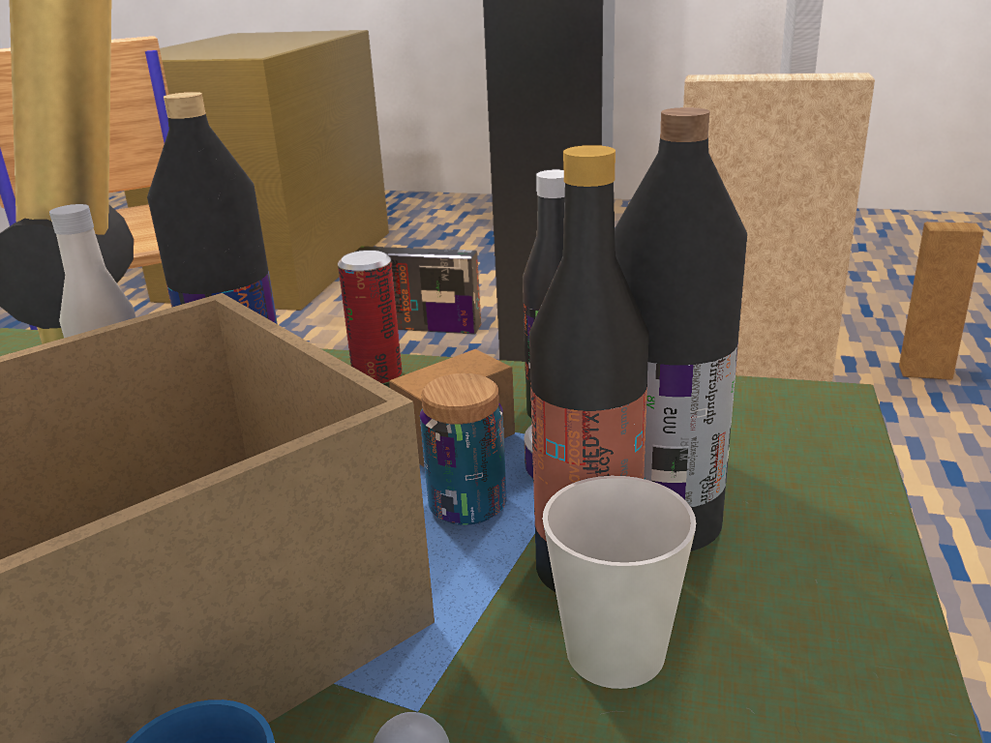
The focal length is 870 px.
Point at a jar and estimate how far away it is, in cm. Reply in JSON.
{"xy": [464, 448], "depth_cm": 65.1}
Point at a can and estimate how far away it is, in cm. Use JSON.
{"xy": [371, 314], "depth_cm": 87.4}
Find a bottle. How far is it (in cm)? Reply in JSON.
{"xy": [686, 312], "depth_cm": 56.2}
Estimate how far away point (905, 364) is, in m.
2.151
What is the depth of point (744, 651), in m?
0.556
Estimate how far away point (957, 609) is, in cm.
143.0
